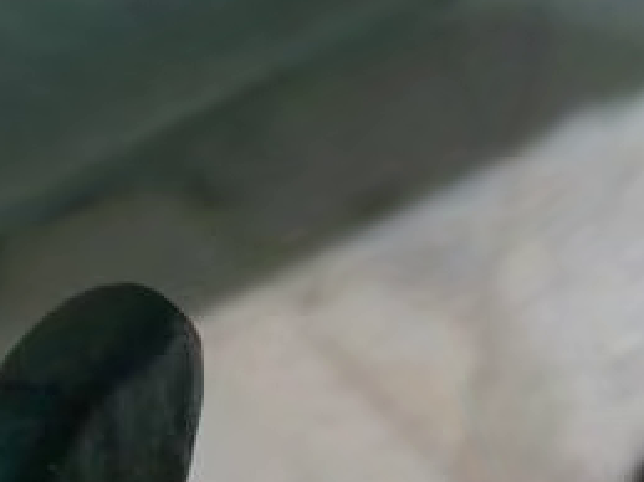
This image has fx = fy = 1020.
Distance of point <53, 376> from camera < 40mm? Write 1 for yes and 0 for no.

0

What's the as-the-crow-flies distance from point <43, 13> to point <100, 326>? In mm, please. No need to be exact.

~238mm

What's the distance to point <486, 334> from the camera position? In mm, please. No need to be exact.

~645mm

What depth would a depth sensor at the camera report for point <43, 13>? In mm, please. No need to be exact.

~309mm

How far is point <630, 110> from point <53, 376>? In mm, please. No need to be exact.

~598mm

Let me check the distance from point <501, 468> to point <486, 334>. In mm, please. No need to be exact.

~87mm

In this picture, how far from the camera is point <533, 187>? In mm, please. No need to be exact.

~643mm

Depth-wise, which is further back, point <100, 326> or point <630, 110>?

Point <630, 110>

